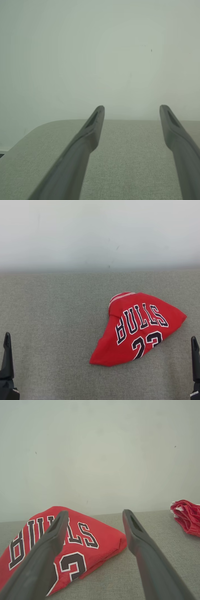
closest to cam between the point at (170, 137) and the plain pale wall at (119, 55)?
The point at (170, 137)
What's the distance from my viewpoint to the point at (52, 123), in metres?
0.513 m
Using depth, how far is the plain pale wall at (119, 55) from the point at (52, 123), in metres?
0.353 m
How far from the camera would you say the point at (162, 21) is, in metres?
0.465 m
What is the depth value of the point at (121, 93), in metres?
0.585 m
What distance separates the point at (109, 143) from the camera, in metres?
0.343 m
Estimate the true distance between the point at (162, 21) and the point at (109, 143). (Unit: metres)
0.476 m
